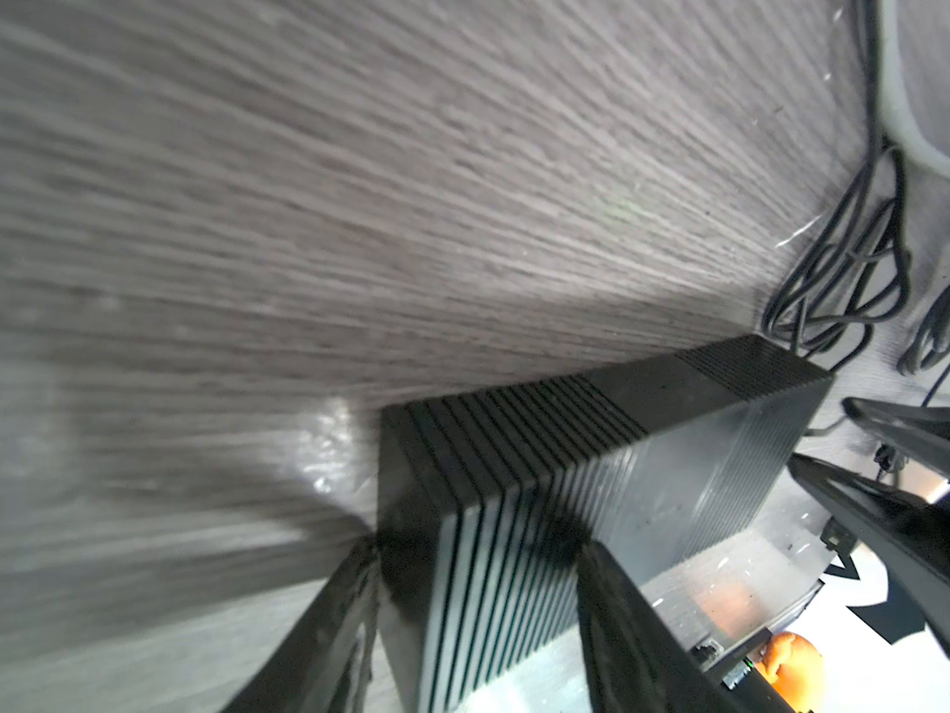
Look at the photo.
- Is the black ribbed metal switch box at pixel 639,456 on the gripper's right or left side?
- right
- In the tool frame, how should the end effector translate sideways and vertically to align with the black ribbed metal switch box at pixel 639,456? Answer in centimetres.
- right 3.8cm, up 2.7cm
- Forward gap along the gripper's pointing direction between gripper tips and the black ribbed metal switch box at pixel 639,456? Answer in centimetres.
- ~0.6cm
